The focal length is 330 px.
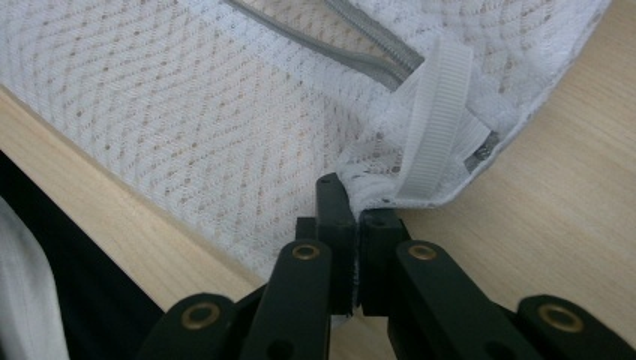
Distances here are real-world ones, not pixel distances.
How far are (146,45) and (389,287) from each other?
0.448ft

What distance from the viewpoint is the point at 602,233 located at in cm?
10.4

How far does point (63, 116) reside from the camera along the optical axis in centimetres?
13.6

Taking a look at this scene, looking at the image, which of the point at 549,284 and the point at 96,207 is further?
the point at 96,207

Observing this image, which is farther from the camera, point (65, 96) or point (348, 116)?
point (65, 96)

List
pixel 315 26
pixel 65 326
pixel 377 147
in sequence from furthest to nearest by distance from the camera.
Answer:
pixel 65 326
pixel 315 26
pixel 377 147

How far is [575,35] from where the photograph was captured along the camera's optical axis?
0.085m

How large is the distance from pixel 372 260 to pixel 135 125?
0.110 meters

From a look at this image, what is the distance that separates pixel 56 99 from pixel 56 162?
0.028 metres

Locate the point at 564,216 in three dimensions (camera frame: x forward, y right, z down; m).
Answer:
(0.107, 0.082, 0.012)

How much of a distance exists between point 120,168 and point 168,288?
0.051m

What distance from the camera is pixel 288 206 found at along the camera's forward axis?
0.331 feet

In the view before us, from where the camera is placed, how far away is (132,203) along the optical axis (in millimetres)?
125

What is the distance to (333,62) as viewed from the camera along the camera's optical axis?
108 mm

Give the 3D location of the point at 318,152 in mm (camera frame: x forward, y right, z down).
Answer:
(105, 0, -9)

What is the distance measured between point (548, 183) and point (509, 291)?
0.038 meters

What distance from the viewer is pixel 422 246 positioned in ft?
0.240

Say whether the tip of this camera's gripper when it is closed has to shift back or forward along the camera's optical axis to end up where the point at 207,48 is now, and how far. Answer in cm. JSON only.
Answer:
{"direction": "forward", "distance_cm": 2.2}

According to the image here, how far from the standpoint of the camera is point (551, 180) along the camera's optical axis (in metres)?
0.109

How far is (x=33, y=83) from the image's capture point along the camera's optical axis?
14.1 cm

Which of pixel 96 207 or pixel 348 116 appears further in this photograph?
pixel 96 207

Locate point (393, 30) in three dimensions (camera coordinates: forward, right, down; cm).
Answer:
(10.0, 2.3, -4.6)

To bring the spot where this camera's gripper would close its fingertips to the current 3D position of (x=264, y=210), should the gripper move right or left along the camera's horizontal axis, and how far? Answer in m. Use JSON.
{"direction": "left", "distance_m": 0.025}

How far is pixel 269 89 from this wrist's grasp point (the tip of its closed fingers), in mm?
46

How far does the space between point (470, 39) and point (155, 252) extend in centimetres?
13.1

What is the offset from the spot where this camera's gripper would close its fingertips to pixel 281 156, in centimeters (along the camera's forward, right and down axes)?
(-0.6, -2.1, -1.4)

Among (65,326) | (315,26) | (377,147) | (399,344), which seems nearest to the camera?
(399,344)
